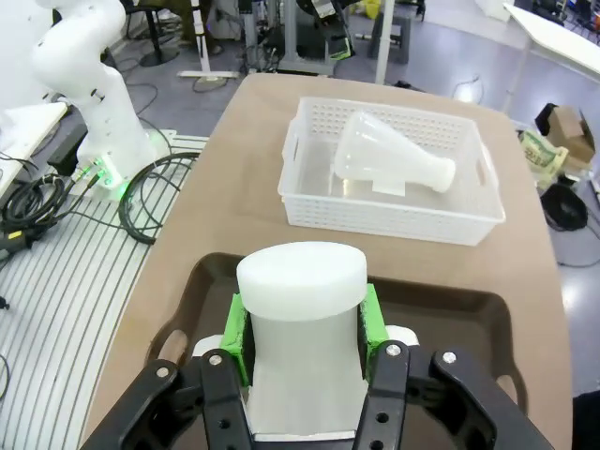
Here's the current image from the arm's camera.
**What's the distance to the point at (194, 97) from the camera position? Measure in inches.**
about 86.6 in

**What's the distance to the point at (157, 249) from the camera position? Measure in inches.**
about 17.2 in

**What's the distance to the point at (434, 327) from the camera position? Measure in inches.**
about 14.4 in

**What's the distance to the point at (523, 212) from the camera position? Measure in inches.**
about 18.5 in

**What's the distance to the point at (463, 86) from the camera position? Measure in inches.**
about 90.6 in

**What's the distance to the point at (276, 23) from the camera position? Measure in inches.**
about 81.6 in

